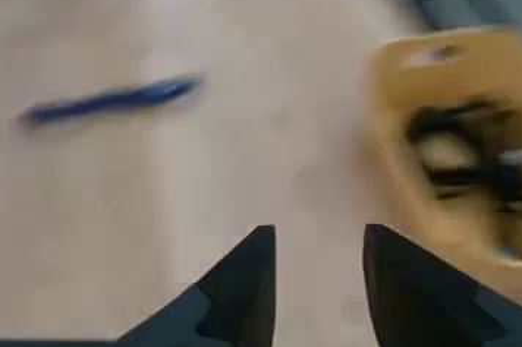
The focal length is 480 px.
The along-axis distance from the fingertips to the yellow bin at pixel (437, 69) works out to 30.4 centimeters.
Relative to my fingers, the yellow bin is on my right.
